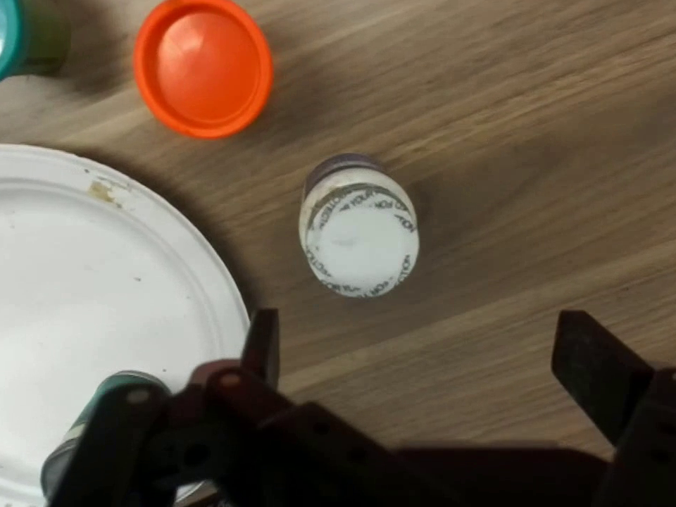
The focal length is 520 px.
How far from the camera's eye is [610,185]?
10.31 inches

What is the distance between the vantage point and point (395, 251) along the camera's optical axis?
18.0 centimetres

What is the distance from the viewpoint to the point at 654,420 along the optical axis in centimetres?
9.6

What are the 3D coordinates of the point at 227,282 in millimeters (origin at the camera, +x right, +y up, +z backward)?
(-54, -14, -250)

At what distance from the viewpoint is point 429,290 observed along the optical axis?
27.6 cm

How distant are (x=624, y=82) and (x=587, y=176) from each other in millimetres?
45

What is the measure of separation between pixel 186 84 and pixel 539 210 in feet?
0.59

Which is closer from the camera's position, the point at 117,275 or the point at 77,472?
the point at 77,472

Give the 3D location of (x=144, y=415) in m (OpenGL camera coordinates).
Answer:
(-0.038, -0.032, -0.099)

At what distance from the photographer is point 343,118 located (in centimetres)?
24.7

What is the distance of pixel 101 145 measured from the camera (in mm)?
247

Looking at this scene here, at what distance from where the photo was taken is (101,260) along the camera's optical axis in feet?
0.86

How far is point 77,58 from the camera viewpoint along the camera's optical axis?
0.771 ft

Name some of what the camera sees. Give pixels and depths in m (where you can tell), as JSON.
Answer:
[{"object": "plate", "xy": [31, 296], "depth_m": 0.266}, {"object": "green can", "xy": [85, 422]}]

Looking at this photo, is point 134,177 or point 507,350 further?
point 507,350

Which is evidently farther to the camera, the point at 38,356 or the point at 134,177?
the point at 38,356

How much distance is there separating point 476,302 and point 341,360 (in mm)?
80

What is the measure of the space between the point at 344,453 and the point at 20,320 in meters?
0.25
